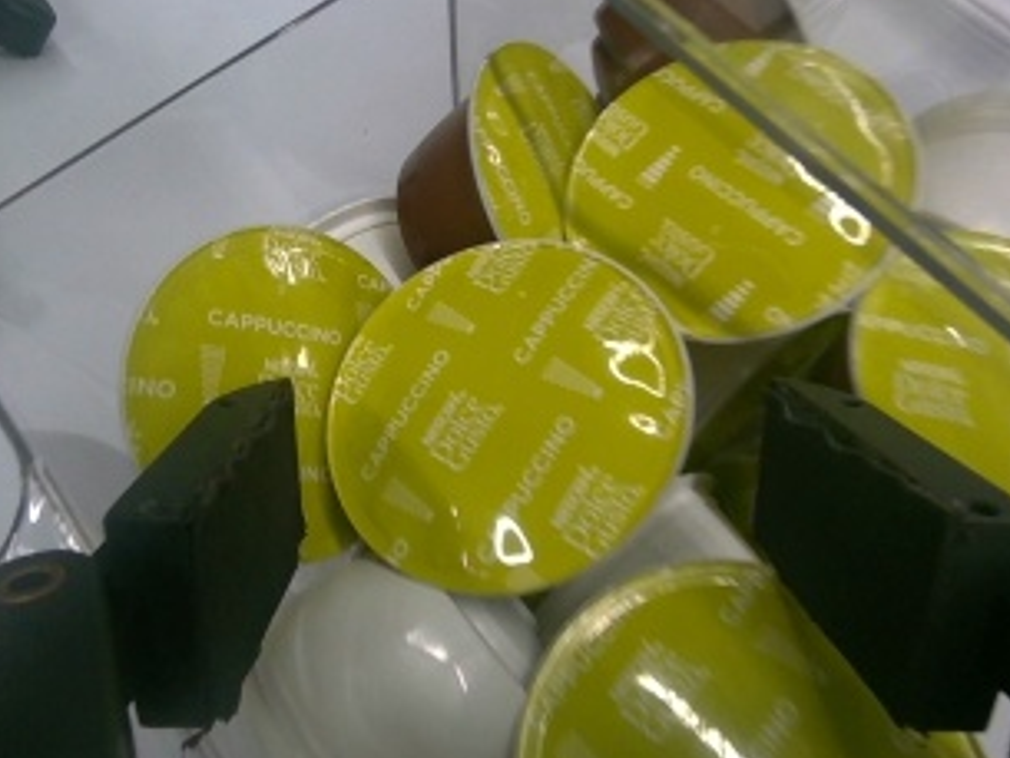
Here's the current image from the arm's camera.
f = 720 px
To push the yellow foil-lidded round coffee capsule at pixel 511,395 toward the yellow capsule lid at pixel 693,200, which side of the yellow foil-lidded round coffee capsule at pixel 511,395 does my hand go on, right or left, from the camera's view? -> left
If the photo were rotated 180 degrees, would the yellow capsule lid be to the right or left of the yellow foil-lidded round coffee capsule at pixel 511,395? -> left
Scanning the photo from top to bottom, which of the yellow foil-lidded round coffee capsule at pixel 511,395 or the yellow capsule lid would you reach last? -> the yellow foil-lidded round coffee capsule
